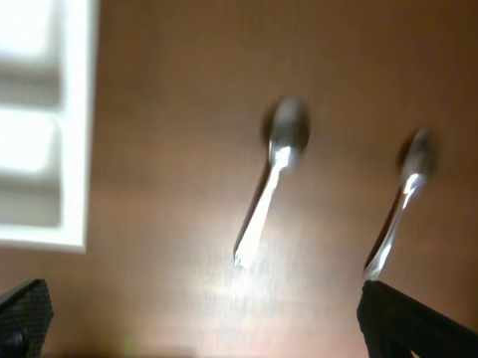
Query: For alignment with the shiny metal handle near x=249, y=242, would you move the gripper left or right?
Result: right
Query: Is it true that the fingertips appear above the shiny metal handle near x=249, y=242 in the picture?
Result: no
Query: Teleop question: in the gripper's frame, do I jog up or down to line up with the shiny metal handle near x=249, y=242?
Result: down
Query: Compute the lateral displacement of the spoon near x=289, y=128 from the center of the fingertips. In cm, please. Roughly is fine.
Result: 9 cm to the right
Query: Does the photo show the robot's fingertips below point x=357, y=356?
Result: no
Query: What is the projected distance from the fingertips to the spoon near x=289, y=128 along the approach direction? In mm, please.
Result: roughly 240 mm
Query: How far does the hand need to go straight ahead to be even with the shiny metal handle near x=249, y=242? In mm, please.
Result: roughly 233 mm
